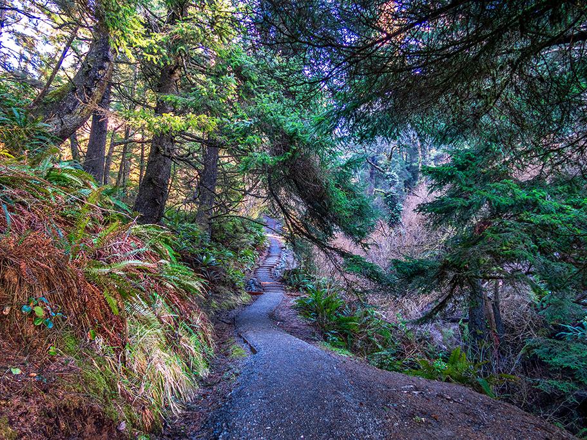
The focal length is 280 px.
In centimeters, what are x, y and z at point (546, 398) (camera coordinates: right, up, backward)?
(592, -418, -690)

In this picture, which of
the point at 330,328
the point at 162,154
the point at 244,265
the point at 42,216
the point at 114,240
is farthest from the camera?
the point at 244,265

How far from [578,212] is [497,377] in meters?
3.25

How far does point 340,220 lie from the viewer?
20.1ft

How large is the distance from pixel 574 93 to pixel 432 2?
1650 millimetres

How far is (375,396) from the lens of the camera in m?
2.88

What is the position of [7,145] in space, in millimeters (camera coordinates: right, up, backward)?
(-3606, 933, -3455)

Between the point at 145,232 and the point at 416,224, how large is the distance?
1337cm

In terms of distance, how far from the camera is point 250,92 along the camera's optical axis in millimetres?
6806

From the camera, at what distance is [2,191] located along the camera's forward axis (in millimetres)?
2643

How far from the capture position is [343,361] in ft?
12.7

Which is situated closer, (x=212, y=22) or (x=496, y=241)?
(x=212, y=22)

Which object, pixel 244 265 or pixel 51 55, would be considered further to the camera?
pixel 244 265

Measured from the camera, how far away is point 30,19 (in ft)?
11.3

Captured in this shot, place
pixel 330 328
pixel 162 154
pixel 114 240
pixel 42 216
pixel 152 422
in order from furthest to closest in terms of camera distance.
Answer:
pixel 330 328 > pixel 162 154 > pixel 114 240 > pixel 42 216 > pixel 152 422

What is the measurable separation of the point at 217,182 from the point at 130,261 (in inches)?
294

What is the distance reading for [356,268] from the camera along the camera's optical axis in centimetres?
571

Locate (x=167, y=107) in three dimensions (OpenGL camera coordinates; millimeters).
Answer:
(-2706, 2409, -5986)

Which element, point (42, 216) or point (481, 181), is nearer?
point (42, 216)

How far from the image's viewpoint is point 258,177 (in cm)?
634

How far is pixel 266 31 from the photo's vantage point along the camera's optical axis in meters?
2.32

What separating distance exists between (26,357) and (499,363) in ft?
32.4

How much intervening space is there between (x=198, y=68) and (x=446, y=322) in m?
10.6
